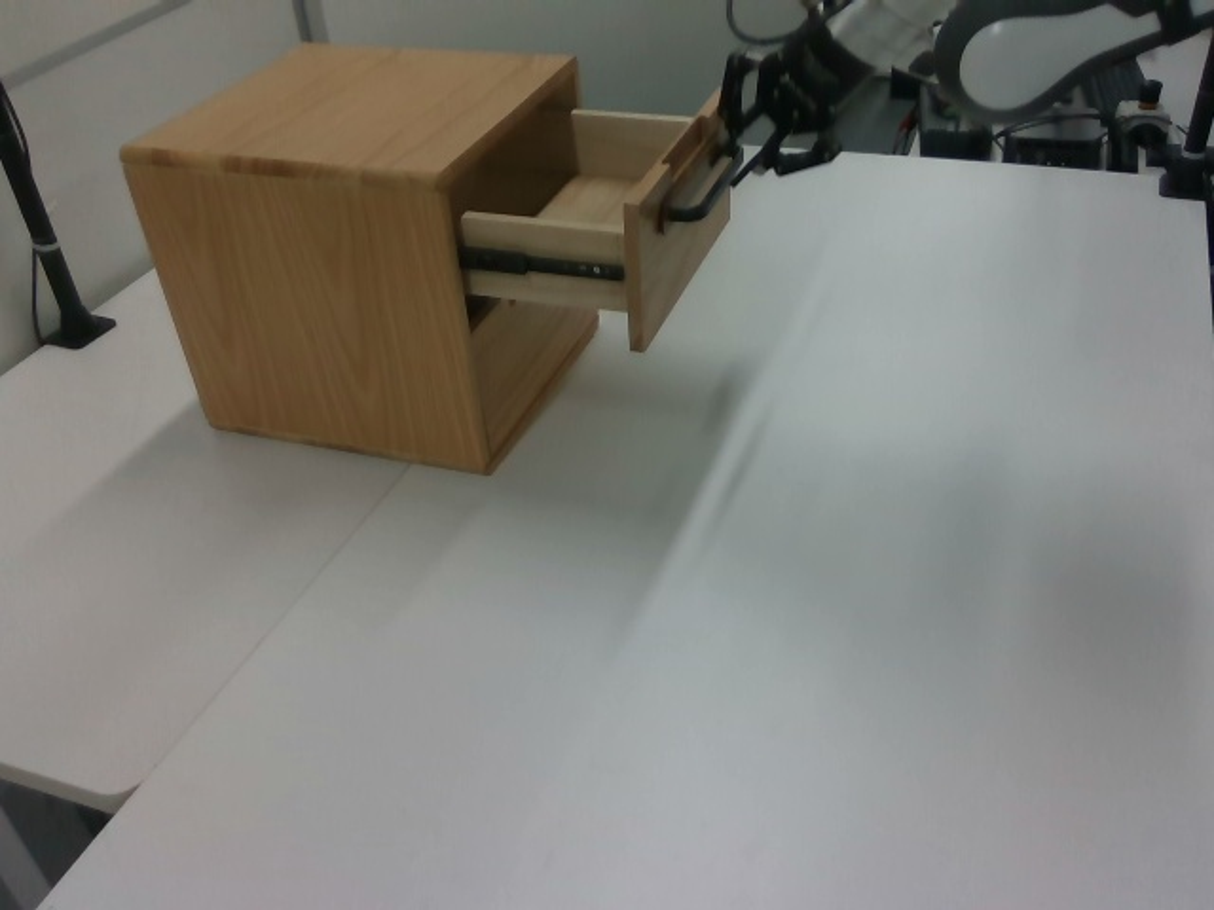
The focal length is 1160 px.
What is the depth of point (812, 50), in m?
0.97
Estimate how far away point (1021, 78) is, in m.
0.83
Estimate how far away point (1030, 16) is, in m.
0.82
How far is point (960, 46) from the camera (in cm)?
84.3
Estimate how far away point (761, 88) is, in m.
1.03
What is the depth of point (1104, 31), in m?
0.81
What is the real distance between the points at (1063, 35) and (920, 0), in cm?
13.8
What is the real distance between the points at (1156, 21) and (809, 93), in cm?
28.2
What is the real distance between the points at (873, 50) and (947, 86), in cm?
10.0
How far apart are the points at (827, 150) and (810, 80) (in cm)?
7.5
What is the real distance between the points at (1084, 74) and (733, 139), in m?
0.33
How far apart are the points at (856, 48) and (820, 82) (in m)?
0.04
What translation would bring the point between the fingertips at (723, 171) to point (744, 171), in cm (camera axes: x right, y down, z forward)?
1.7, 0.6, -2.3
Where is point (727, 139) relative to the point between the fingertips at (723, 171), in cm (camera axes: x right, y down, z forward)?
0.1, -2.3, -2.7
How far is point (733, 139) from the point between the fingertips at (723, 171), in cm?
3.9
